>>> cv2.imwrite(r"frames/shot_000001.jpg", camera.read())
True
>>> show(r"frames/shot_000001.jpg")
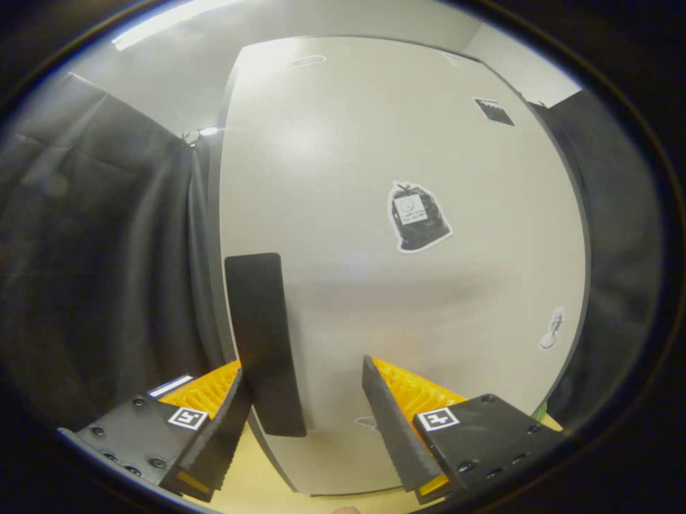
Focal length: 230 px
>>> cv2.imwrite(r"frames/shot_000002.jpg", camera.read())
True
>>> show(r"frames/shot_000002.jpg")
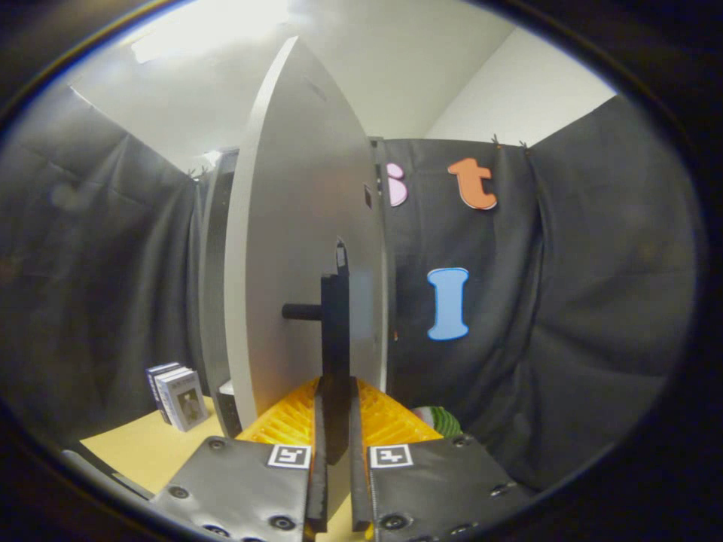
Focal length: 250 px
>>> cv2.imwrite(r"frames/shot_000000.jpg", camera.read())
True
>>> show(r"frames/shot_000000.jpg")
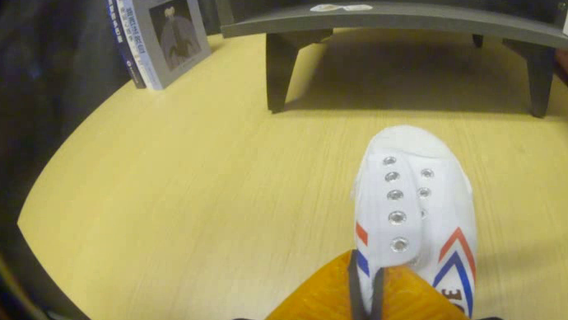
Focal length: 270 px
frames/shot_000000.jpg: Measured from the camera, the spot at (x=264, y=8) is 253 millimeters away.
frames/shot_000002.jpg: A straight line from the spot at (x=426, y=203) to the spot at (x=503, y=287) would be 460 millimeters long.
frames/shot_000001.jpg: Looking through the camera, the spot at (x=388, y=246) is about 161 millimeters away.
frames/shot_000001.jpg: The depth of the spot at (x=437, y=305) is 158 millimeters.
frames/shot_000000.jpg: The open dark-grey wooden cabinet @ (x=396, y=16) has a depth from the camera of 170 millimeters.
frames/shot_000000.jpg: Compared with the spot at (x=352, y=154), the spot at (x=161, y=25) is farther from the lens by 145 millimeters.
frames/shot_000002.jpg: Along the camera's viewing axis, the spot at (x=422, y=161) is 906 millimeters out.
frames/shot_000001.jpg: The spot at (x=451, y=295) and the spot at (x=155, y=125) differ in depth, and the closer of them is the spot at (x=451, y=295).
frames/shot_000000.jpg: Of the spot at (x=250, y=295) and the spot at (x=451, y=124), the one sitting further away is the spot at (x=451, y=124).
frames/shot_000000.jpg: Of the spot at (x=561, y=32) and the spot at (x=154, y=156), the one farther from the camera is the spot at (x=154, y=156).
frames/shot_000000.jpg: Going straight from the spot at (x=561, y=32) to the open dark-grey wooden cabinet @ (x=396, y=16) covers 182 millimeters.
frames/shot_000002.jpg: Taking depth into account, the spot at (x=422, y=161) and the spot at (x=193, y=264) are 1117 millimeters apart.
